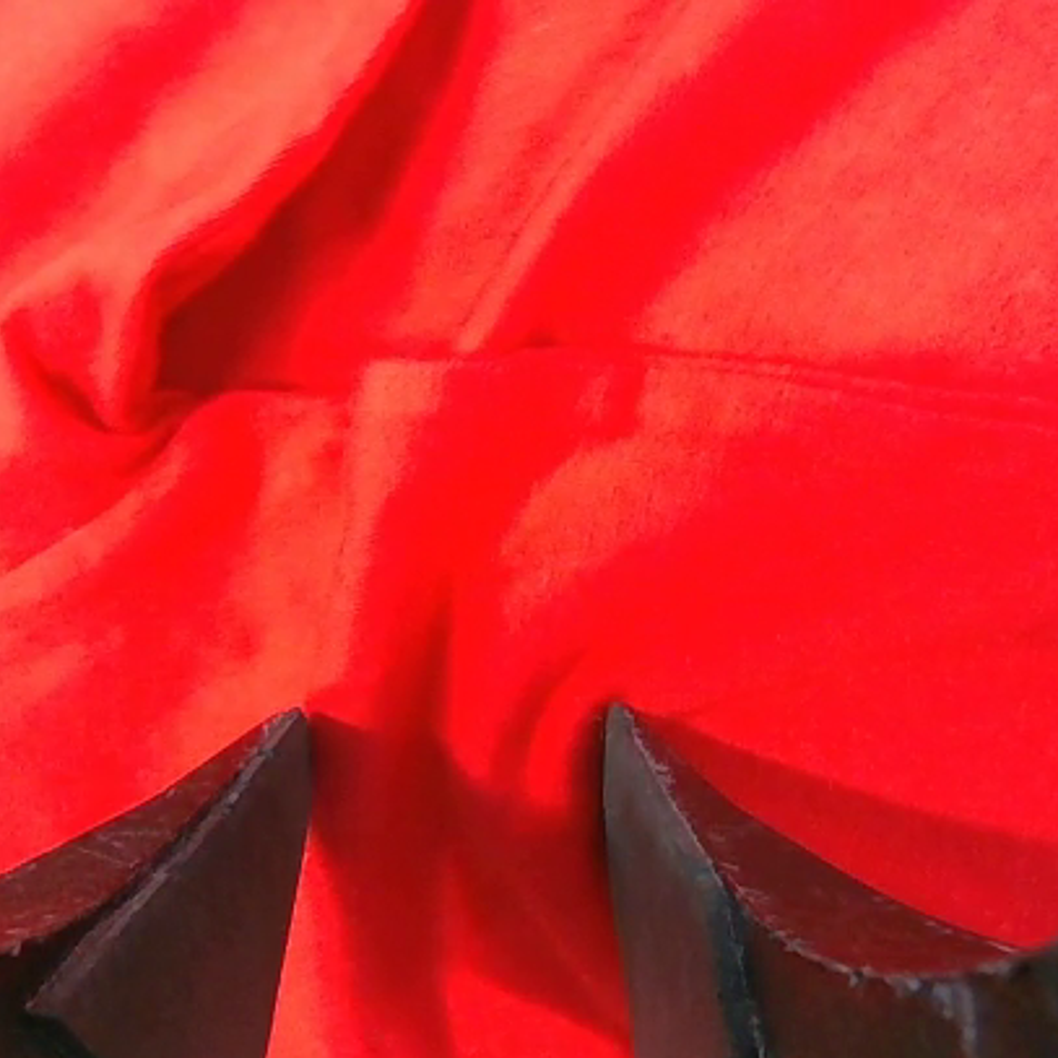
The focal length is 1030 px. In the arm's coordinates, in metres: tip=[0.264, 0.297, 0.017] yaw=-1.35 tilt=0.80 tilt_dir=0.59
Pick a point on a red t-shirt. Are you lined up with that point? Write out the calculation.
Red t-shirt: at (141, 375)
Going straight down, the gripper lands at: (452, 745)
Error right in the picture ≈ -0.049 m
Error up in the picture ≈ 0.054 m
Picture right, in the arm's axes = (cos(yaw), sin(yaw)) = (cos(-1.35), sin(-1.35)) = (0.219, -0.976)
Picture up, in the arm's axes = (-sin(yaw), cos(yaw)) = (0.976, 0.219)
Move = error right × picture right + error up × picture up = -0.049 × (0.219, -0.976) + 0.054 × (0.976, 0.219) = (0.042, 0.060) m
Target = tip + move = (0.264, 0.297) + (0.042, 0.060) = (0.306, 0.357) m
Distance to move = √(0.042² + 0.060²) = 0.073 m
Lined up (within 0.02 m)? 0.073 ≥ 0.02, so no
